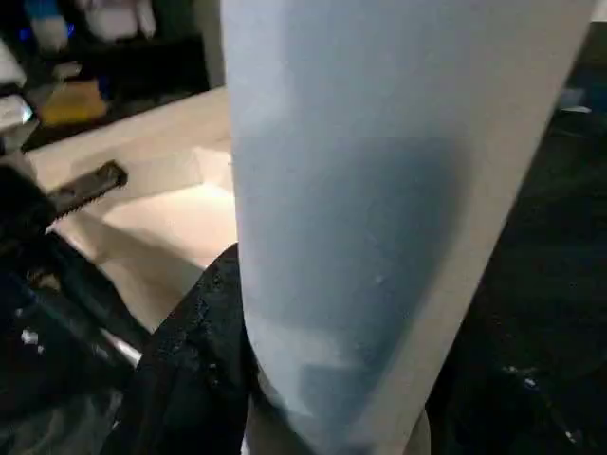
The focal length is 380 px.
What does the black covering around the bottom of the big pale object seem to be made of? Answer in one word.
Plastic

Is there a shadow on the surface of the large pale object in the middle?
Yes, there is a shadow

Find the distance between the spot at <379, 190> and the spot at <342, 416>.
Roughly 0.046 meters.

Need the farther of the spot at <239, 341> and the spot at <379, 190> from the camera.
The spot at <239, 341>.

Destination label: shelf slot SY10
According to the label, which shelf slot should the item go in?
Shelf slot SY10

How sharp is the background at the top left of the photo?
Blurry and out of focus

